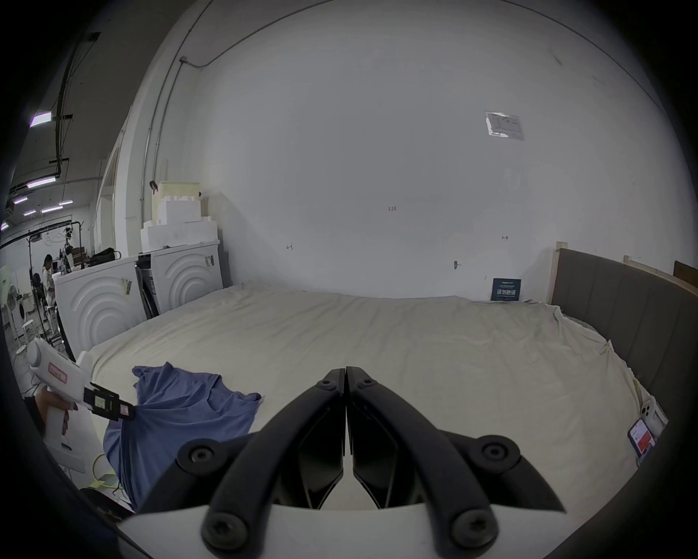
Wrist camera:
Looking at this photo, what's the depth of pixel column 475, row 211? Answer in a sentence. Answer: Measured from the camera, pixel column 475, row 211 is 89.0 cm away.
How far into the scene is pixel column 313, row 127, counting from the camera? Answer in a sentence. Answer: Pixel column 313, row 127 has a depth from the camera of 103.4 cm.
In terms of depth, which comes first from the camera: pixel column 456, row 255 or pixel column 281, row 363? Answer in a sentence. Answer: Comparing pixel column 456, row 255 and pixel column 281, row 363, the smaller distance from the camera belongs to pixel column 281, row 363.
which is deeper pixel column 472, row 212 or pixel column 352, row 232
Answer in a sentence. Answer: Of pixel column 472, row 212 and pixel column 352, row 232, the more distant from the viewpoint is pixel column 352, row 232.
